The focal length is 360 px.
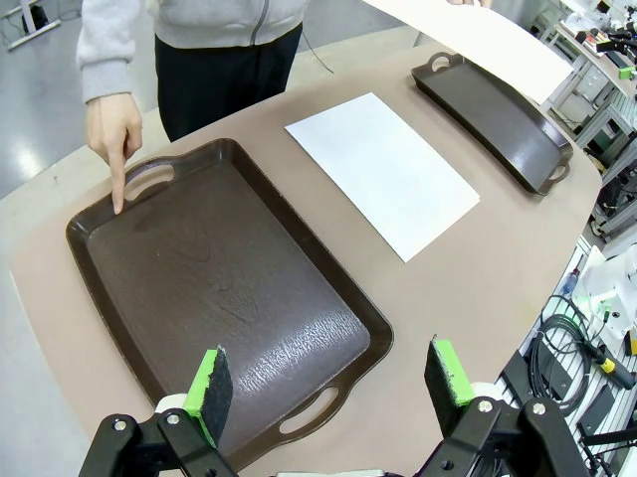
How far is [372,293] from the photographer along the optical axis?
0.479 meters

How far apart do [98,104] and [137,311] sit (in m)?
0.272

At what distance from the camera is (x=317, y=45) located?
2220mm

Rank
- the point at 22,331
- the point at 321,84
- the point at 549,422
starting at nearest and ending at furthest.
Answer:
the point at 549,422 < the point at 321,84 < the point at 22,331

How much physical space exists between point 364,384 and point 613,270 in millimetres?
708

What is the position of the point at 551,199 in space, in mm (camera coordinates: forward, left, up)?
(651, -505, 84)

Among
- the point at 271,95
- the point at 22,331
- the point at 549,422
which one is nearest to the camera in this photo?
the point at 549,422

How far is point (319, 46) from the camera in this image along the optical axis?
2237mm

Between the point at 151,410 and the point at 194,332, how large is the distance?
11.2 cm

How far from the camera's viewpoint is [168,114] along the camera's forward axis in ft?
2.585

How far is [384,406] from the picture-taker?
1.349 feet

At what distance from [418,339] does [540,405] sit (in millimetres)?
395

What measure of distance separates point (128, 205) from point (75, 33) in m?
2.687

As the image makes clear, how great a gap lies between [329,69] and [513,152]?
1733 millimetres

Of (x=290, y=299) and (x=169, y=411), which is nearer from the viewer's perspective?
(x=169, y=411)

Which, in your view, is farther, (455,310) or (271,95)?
(271,95)

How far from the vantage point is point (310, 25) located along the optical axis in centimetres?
231.2

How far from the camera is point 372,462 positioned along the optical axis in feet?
1.230

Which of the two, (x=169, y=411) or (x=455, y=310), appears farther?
(x=455, y=310)

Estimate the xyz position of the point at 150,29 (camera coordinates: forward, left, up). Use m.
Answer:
(2.079, 1.187, 1.503)

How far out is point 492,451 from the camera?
8.6cm

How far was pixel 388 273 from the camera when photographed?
0.498 m

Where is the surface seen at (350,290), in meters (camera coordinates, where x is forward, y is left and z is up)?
(0.455, -0.044, -0.067)
